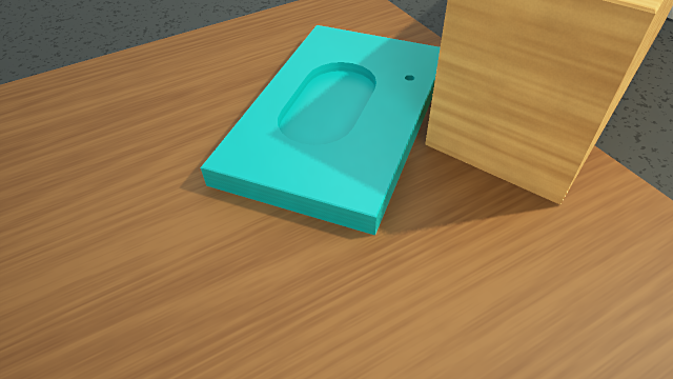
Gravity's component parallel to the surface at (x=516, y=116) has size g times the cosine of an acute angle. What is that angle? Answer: 0 deg
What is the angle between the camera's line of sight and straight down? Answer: 43 deg
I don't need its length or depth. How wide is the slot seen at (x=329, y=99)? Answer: 4 cm
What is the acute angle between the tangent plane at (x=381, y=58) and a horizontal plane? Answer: 0 deg
